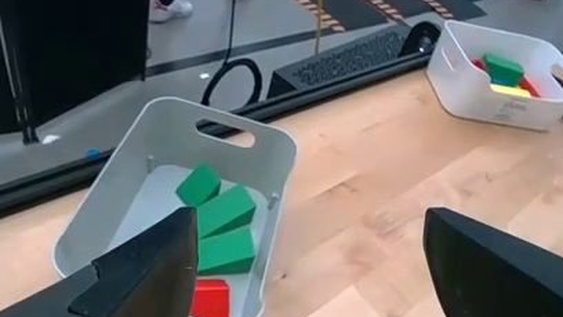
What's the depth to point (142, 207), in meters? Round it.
about 0.40 meters
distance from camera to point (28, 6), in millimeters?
about 1244 millimeters
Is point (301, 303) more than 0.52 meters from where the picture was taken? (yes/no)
no
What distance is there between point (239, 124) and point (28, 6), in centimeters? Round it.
about 115 centimeters
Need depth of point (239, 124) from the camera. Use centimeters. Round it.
about 41 centimeters
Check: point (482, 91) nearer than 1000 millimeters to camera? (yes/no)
yes
